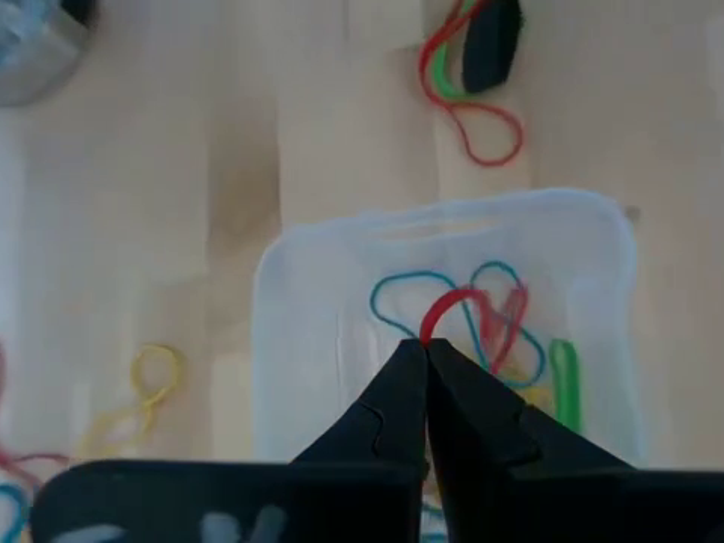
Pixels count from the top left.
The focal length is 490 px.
The actual distance between the point at (x=340, y=184) and the point at (x=398, y=364) is close to 20.3 cm.
The camera sees the point at (x=340, y=184) at a depth of 28.1 cm.
The real-world distance between the point at (x=409, y=312) and the point at (x=417, y=29) is approximately 16.9 cm.
As far as I can tell, the point at (x=14, y=26) is 32.2 cm from the camera.
